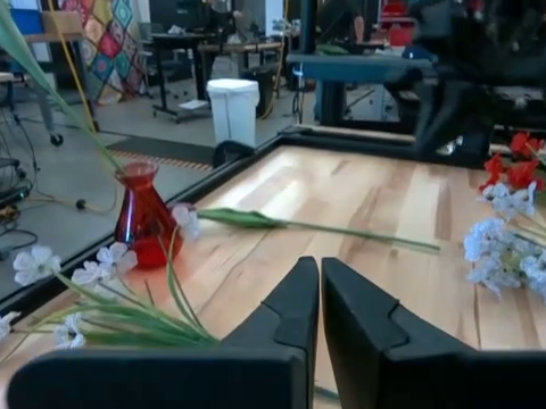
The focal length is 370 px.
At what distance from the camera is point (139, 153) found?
3.438 meters

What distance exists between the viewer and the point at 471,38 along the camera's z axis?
32.3 cm

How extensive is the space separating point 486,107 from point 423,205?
7.71 inches

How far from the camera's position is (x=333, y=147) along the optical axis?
740 mm

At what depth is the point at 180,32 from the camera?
4.463 m

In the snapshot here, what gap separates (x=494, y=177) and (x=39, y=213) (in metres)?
2.619

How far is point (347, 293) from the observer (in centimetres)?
7.9

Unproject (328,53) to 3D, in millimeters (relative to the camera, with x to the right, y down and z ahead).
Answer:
(165, -450, 1096)

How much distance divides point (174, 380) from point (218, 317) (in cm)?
29.5

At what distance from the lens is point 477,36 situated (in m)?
0.323

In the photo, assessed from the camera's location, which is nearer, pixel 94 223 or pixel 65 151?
pixel 94 223

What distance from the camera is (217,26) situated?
4756 mm

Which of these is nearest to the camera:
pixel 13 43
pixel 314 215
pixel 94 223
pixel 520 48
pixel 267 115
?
pixel 13 43

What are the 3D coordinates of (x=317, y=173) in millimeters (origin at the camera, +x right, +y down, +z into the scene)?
(77, -53, 630)

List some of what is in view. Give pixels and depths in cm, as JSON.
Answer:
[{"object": "red vase", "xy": [146, 216], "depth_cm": 36.9}]

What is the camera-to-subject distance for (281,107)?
5060 mm

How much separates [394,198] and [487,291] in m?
0.216

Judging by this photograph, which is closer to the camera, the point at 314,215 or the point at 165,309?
the point at 165,309
